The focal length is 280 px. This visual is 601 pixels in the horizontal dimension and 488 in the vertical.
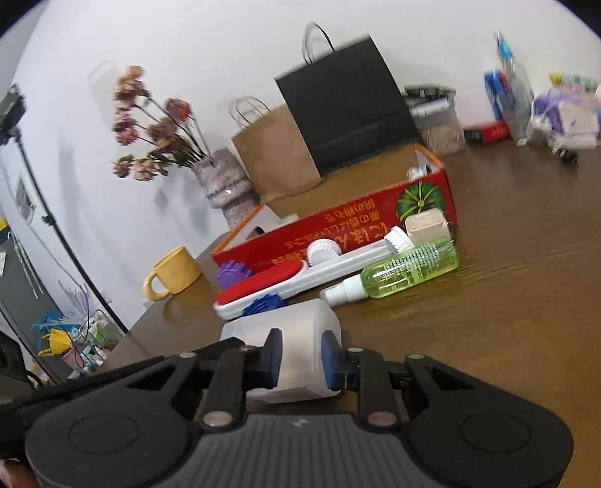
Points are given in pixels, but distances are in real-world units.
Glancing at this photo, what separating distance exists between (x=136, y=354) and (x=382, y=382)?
0.48 m

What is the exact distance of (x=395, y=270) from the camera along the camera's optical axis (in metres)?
0.23

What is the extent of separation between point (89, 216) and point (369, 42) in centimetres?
143.4

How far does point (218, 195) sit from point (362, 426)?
2.515ft

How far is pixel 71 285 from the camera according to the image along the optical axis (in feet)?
5.17

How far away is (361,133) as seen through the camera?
56.6cm

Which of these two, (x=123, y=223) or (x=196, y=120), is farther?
(x=123, y=223)

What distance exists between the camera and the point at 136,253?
45.39 inches

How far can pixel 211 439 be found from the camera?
4.8cm

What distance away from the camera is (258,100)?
672 millimetres

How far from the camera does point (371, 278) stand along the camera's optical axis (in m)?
0.24

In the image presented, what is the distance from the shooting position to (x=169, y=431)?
0.157ft

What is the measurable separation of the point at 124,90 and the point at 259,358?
2.136ft

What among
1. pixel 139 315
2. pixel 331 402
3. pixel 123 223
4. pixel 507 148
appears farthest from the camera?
pixel 139 315

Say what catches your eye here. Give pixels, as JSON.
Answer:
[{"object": "see-through green bottle", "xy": [406, 271]}]

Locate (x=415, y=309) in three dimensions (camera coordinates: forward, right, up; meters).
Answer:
(0.217, 0.095, -0.033)

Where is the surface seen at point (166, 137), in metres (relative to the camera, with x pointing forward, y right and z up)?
(0.592, -0.342, 0.339)

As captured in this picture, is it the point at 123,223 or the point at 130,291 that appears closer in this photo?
the point at 123,223
